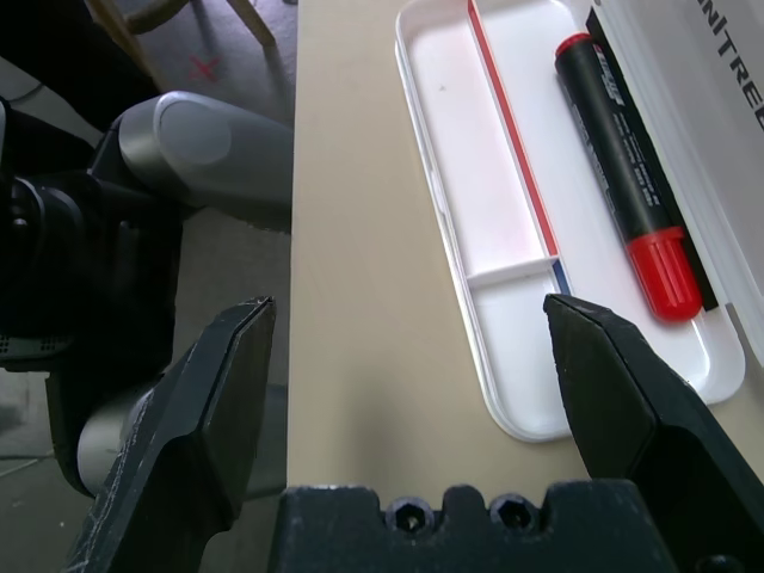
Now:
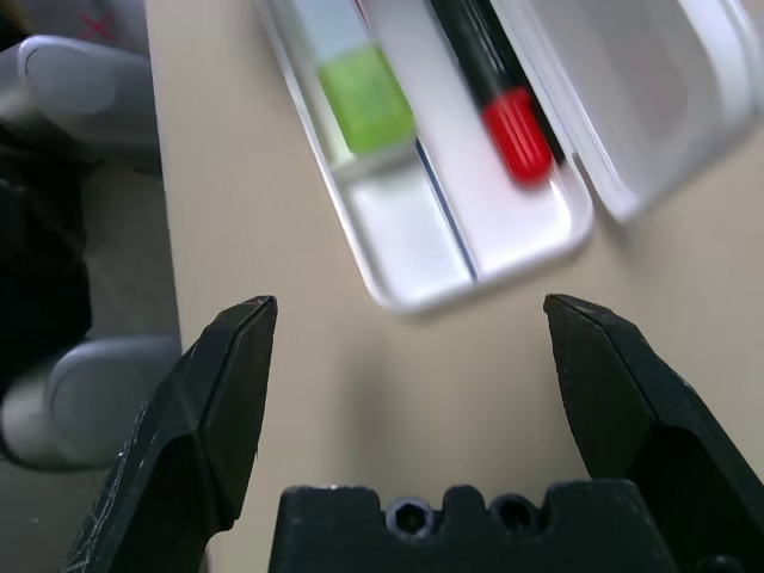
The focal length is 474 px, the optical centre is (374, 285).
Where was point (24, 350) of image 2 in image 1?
[109, 382]
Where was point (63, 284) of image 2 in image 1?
[154, 321]
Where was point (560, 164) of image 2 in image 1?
[709, 309]
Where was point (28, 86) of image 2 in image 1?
[158, 136]
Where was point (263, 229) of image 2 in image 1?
[386, 325]
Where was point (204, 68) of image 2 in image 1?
[347, 158]
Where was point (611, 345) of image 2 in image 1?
on the gripper
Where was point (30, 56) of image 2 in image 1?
[165, 110]
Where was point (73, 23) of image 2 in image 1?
[182, 63]
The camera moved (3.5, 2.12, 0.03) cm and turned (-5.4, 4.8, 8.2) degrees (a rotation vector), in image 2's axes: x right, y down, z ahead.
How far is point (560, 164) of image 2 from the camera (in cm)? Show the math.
Match in image 1: (709, 309)
Lens distortion: small
With the camera's turn undone = (709, 309) rotated by (5.4, -4.8, -8.2) degrees = (651, 221)
Disparity in x = 651 - 560 = 91 px
Pixels from centre = 651 - 374 = 277 px
Depth = (focal length * move right - pixels from centre * move ahead) / disparity = (474 * 3.5 - 277 * 0.03) / 91 = (1659 - 8.31) / 91 = 1650.69 / 91 = 18.1 cm
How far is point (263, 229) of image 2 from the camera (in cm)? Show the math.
Match in image 1: (386, 325)
Lens distortion: small
With the camera's turn undone = (386, 325) rotated by (5.4, -4.8, -8.2) degrees = (349, 281)
Disparity in x = 349 - 263 = 86 px
Pixels from centre = 349 - 374 = -25 px
Depth = (focal length * move right - pixels from centre * move ahead) / disparity = (474 * 3.5 - (-25) * 0.03) / 86 = (1659 - (-0.75)) / 86 = 1659.75 / 86 = 19.3 cm
